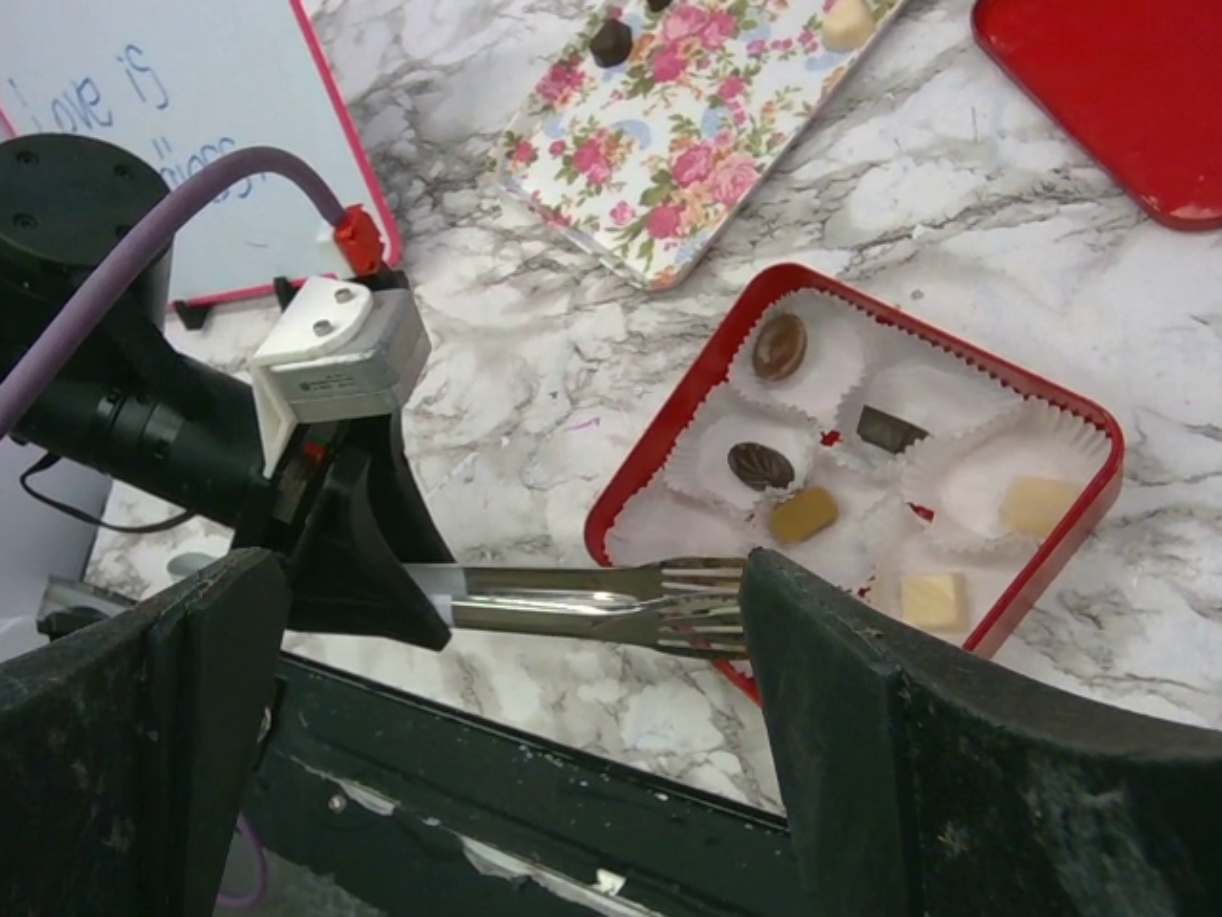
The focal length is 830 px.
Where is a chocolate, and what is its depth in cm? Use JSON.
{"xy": [760, 467], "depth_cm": 44.5}
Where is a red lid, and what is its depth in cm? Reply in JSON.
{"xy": [1188, 85], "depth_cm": 38.2}
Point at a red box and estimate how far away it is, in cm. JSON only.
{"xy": [787, 277], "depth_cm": 42.9}
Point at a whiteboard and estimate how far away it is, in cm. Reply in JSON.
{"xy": [180, 77], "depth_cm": 62.6}
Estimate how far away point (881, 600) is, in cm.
38.9
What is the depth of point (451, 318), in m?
0.621
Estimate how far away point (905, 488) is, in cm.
39.5
